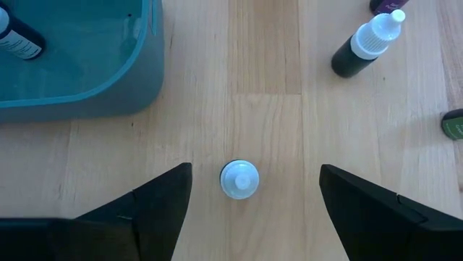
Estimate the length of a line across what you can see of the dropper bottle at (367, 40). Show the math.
Actual span ≈ 1.7 cm
Opposite edges: (357, 30), (381, 54)
Span in pixels = sqrt((381 - 357)^2 + (54 - 30)^2) = 34 px
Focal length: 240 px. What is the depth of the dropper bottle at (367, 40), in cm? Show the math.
Depth = focal length * actual span / span in pixels = 240 * 1.7 / 34 = 12.0 cm
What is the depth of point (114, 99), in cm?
9.5
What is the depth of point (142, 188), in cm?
7.7
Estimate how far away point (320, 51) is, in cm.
15.1
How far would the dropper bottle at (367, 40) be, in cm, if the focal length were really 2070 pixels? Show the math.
Depth = focal length * actual span / span in pixels = 2070 * 1.7 / 34 = 103.5 cm
